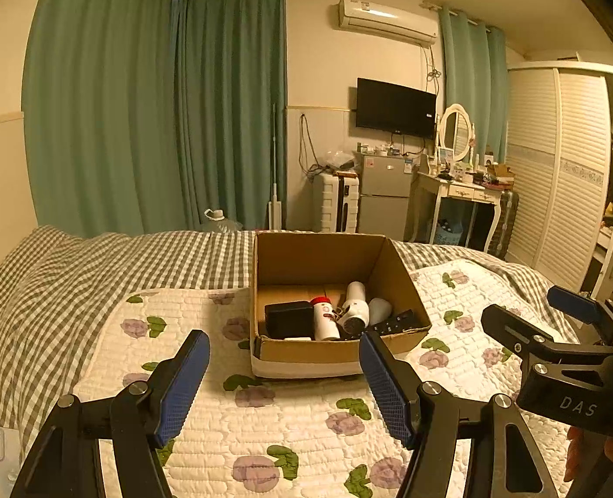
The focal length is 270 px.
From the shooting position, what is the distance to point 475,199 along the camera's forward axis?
1.851 m

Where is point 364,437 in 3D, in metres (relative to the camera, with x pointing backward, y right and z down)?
(-0.247, 0.071, 0.212)

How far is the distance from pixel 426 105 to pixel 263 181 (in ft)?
5.194

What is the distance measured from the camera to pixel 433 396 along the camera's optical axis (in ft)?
0.230

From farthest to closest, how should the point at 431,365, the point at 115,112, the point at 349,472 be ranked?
1. the point at 115,112
2. the point at 431,365
3. the point at 349,472

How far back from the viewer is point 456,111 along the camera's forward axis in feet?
6.141

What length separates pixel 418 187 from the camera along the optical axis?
6.995ft

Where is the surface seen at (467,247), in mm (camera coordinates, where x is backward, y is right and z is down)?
(-2400, 1657, -41)

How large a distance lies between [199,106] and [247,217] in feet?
3.554

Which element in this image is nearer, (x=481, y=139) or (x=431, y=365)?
(x=431, y=365)

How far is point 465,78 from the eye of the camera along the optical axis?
1.779 meters

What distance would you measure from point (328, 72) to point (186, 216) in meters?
1.729

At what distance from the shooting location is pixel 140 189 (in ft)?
4.573

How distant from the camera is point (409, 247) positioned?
64.4 cm

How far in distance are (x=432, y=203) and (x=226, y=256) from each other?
1.938 m

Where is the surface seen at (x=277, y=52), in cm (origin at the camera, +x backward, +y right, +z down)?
(-175.6, -18.9, -161.2)

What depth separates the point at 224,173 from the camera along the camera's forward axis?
213.2 cm

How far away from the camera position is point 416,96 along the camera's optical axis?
186.8 centimetres

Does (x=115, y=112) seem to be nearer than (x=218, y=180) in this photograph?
Yes

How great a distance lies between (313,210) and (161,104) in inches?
57.48

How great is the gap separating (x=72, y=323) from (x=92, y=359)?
4.01 inches

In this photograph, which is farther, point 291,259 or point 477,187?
point 477,187

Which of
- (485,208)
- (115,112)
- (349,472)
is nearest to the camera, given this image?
(349,472)
